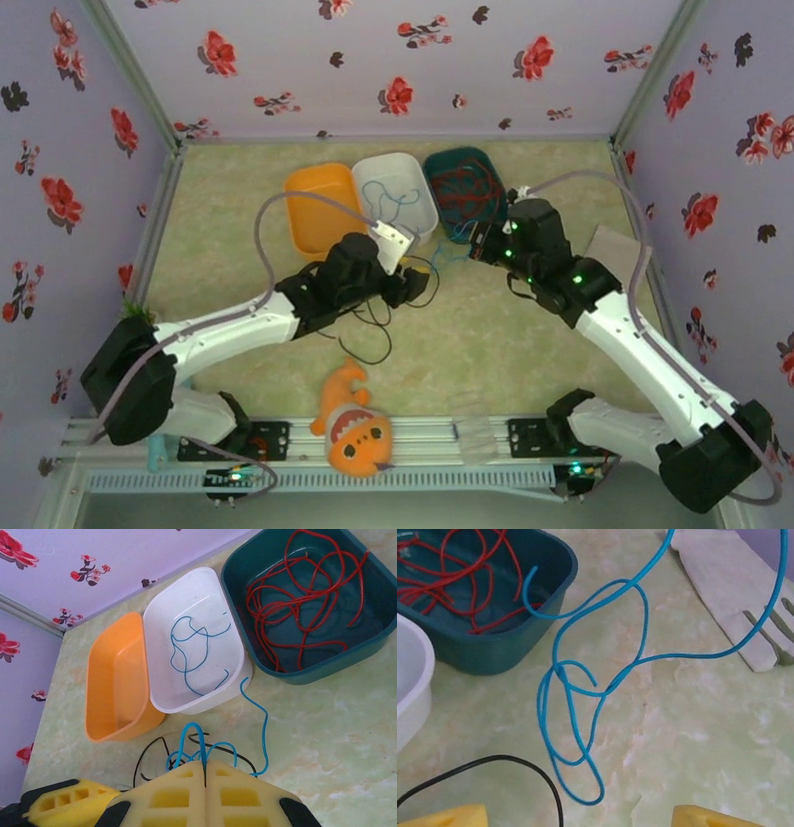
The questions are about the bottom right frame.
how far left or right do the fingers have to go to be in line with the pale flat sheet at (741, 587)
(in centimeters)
right 20.3

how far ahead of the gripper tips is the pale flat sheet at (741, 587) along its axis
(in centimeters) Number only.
39.8

